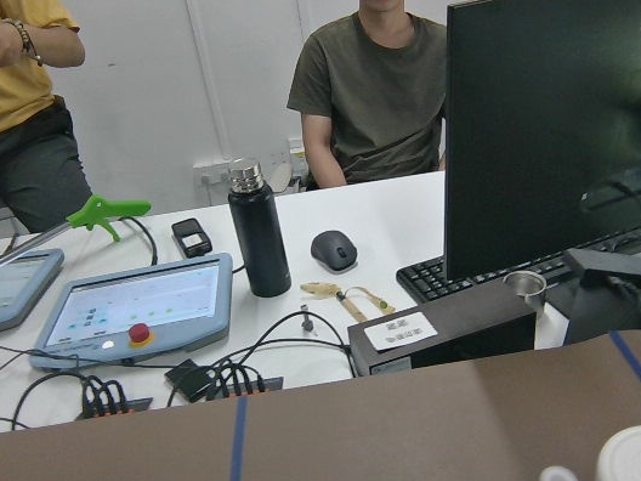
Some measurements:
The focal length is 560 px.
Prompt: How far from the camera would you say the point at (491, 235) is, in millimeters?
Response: 645 millimeters

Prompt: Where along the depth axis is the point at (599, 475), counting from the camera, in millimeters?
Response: 297 millimeters

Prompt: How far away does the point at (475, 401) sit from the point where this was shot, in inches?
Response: 21.6 inches

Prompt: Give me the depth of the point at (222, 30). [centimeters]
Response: 221.4 centimeters

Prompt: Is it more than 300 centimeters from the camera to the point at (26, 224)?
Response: no

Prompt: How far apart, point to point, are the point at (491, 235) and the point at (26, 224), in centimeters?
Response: 124.0 centimeters

